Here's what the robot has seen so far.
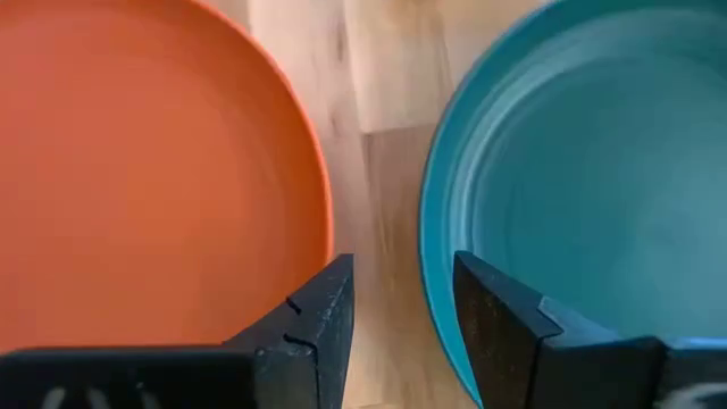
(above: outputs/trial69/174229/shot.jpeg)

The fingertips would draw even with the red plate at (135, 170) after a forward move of 5.9 centimeters.
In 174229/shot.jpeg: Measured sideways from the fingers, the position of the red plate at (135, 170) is 11.3 centimeters left.
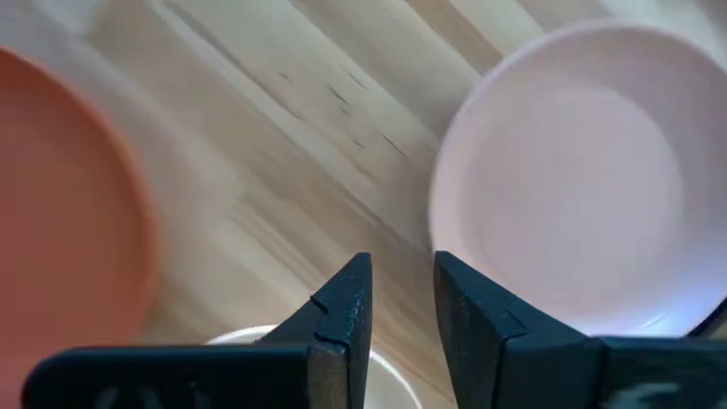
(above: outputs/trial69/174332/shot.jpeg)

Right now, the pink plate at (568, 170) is 16.9 centimeters from the gripper tips.
